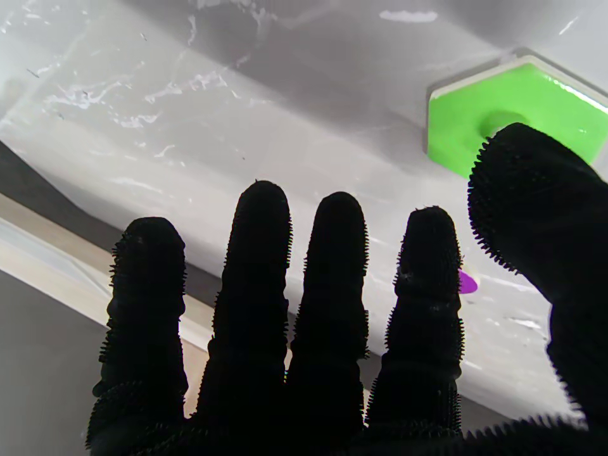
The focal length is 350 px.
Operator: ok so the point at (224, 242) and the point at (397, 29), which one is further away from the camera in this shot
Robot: the point at (224, 242)
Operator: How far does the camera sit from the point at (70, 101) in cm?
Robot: approximately 21.8 centimeters
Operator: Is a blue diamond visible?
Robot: no
